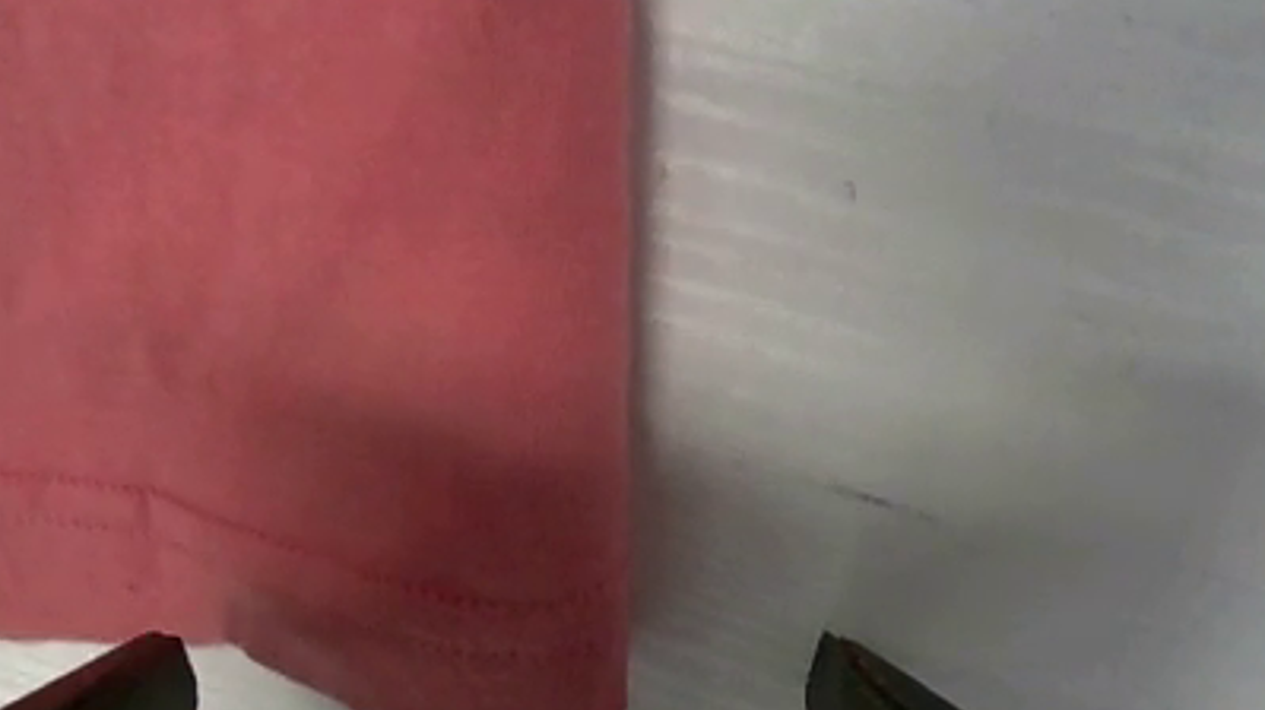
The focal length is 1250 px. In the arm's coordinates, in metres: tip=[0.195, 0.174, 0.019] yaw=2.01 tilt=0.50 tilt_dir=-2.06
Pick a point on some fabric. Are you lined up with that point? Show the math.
Fabric: pixel (84, 160)
Going straight down, the gripper lands at: (511, 650)
Error right in the picture ≈ -0.055 m
Error up in the picture ≈ 0.055 m
Picture right, in the arm's axes = (cos(yaw), sin(yaw)) = (cos(2.01), sin(2.01)) = (-0.425, 0.905)
Picture up, in the arm's axes = (-sin(yaw), cos(yaw)) = (-0.905, -0.425)
Move = error right × picture right + error up × picture up = -0.055 × (-0.425, 0.905) + 0.055 × (-0.905, -0.425) = (-0.026, -0.073) m
Goal = tip + move = (0.195, 0.174) + (-0.026, -0.073) = (0.169, 0.101) m
Length of the move = √((-0.026)² + (-0.073)²) = 0.077 m
Lined up (within 0.02 m)? 0.077 ≥ 0.02, so no
